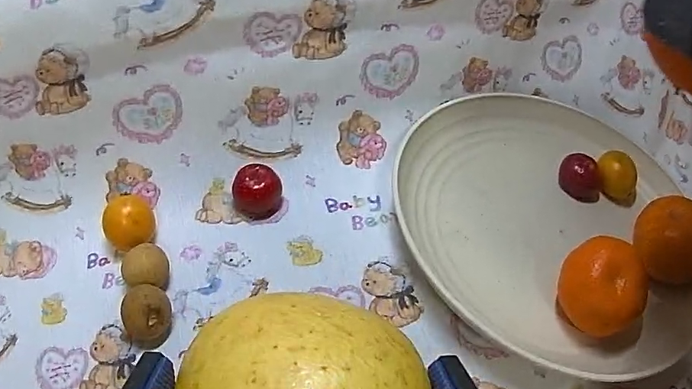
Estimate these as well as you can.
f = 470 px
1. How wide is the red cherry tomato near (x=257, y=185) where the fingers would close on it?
Approx. 26 mm
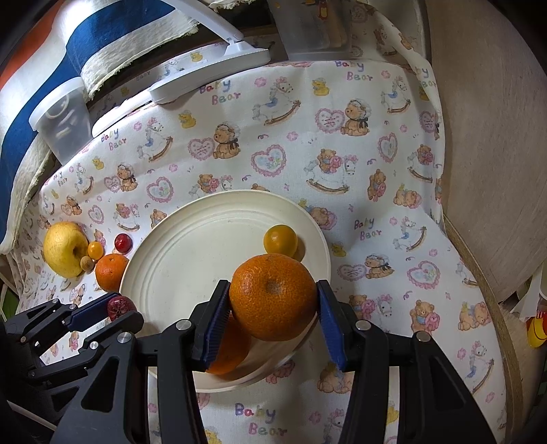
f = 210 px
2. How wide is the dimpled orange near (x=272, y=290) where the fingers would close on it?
Approx. 45 mm
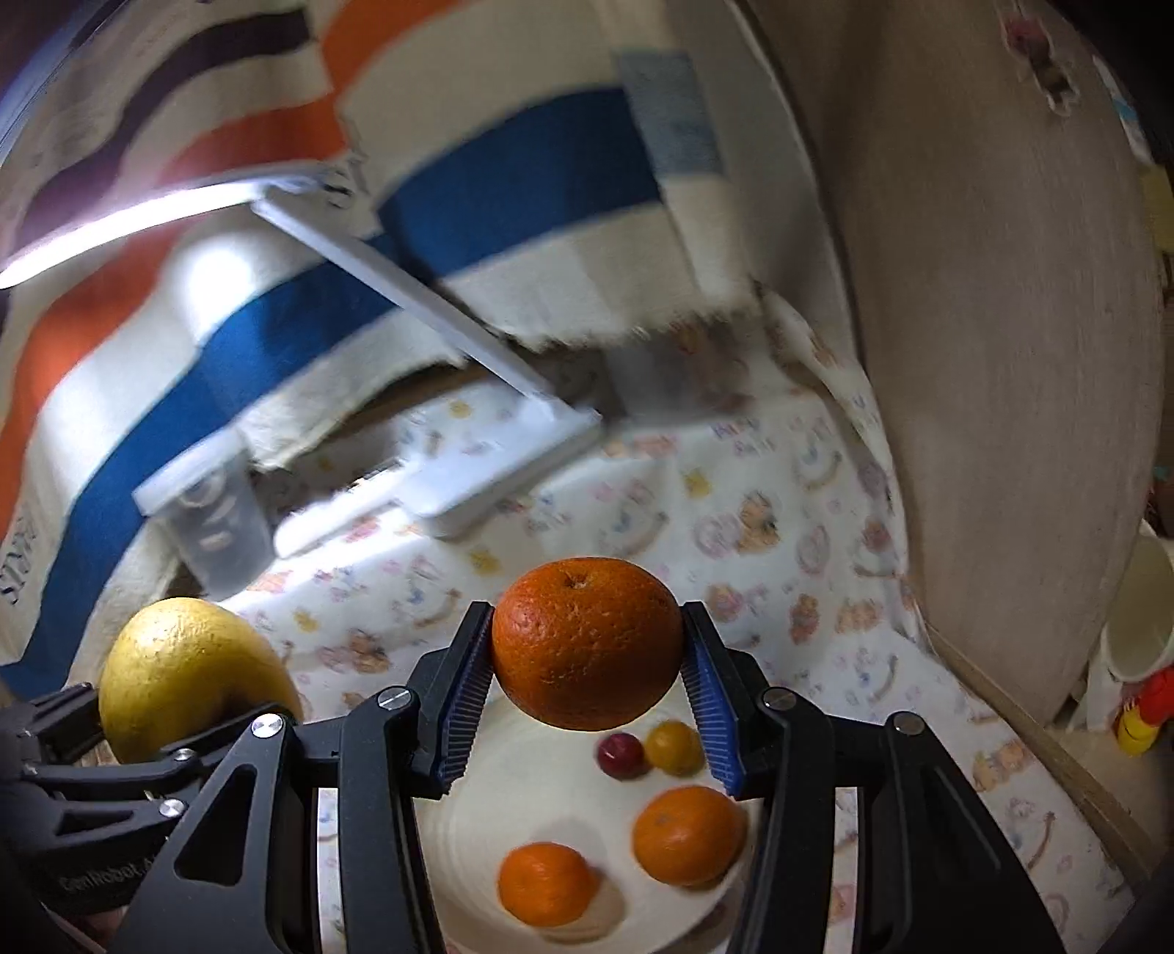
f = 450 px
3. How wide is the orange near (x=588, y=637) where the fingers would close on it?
Approx. 45 mm
